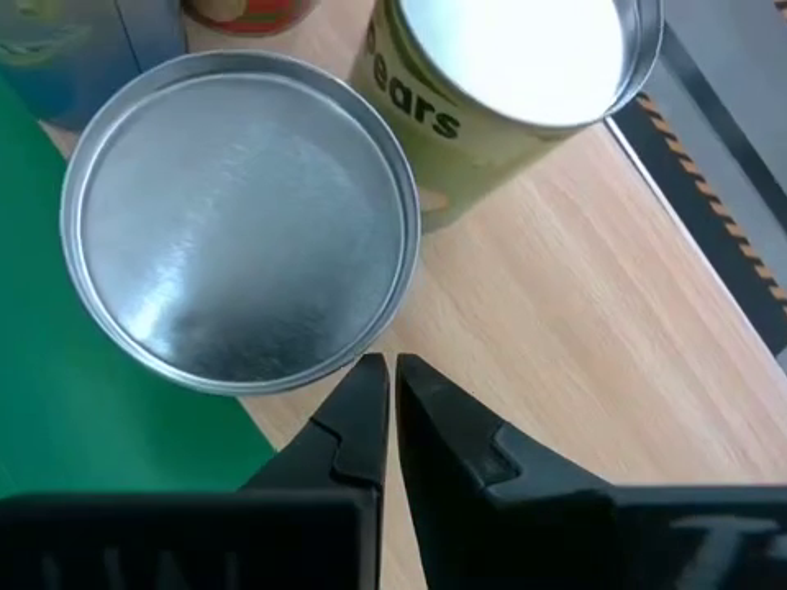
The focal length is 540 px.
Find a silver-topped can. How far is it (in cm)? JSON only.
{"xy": [241, 246], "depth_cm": 11.3}
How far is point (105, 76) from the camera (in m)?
0.17
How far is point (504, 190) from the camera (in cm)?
21.7
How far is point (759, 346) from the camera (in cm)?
23.0
